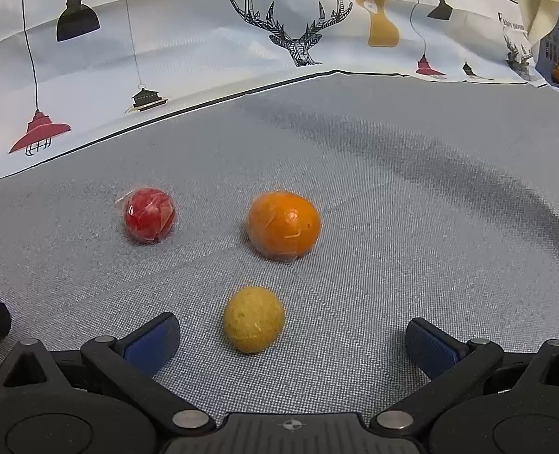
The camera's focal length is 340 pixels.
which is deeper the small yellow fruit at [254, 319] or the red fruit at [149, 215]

red fruit

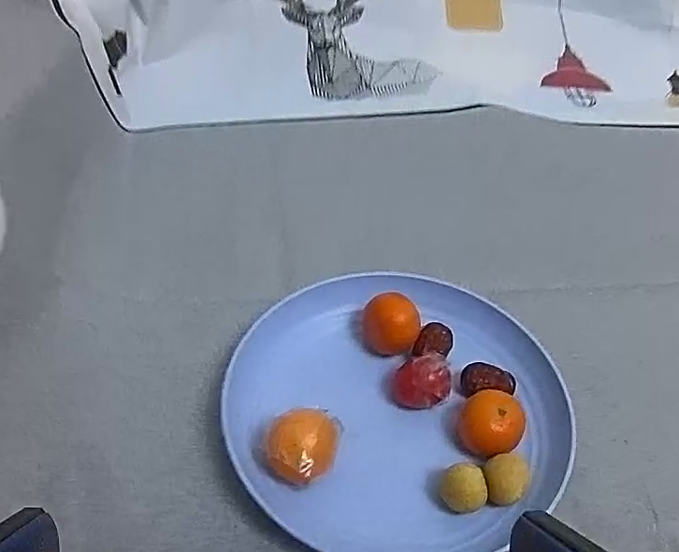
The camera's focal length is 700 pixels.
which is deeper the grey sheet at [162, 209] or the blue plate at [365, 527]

grey sheet

